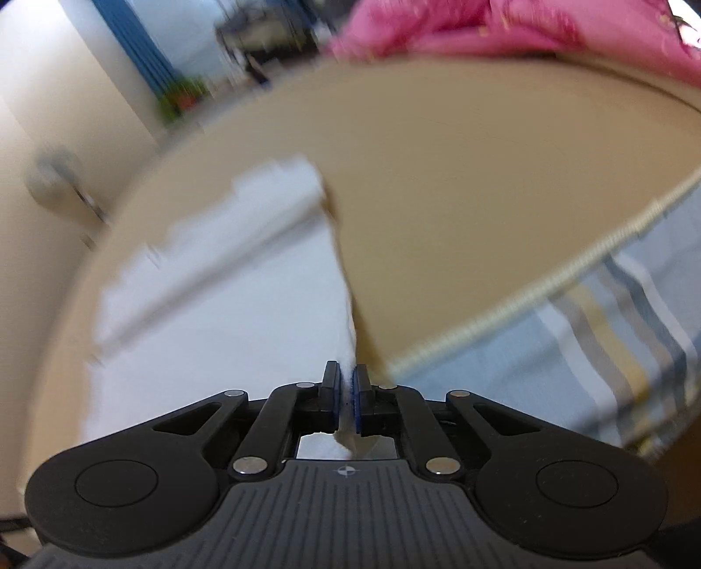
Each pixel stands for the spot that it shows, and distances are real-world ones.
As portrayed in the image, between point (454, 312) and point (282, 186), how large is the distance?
33.7 cm

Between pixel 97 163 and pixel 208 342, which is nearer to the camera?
pixel 208 342

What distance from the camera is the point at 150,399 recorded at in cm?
32.8

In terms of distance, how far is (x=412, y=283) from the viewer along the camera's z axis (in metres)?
0.29

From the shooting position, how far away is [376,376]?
250mm

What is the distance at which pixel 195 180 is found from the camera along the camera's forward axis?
31.64 inches

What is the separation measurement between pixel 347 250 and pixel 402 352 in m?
0.14

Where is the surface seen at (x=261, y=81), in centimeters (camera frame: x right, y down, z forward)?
(-56.9, -135.3, 171.9)

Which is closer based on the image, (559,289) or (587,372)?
(587,372)

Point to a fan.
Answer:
(57, 175)

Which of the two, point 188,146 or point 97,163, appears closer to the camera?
point 188,146

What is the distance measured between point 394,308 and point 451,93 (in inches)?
19.76

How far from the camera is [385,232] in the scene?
0.35 metres

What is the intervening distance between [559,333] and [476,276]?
89 millimetres

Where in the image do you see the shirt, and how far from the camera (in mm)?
(228, 315), 361 mm

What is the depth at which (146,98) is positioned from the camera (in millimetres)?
1844

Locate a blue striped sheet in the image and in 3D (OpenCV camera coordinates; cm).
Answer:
[614, 350], at (19.4, 4.3, 18.1)

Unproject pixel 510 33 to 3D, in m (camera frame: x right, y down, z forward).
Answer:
(0.387, -0.629, 0.531)

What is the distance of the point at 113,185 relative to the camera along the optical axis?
183.3 centimetres

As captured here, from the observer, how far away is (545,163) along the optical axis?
32.1 centimetres
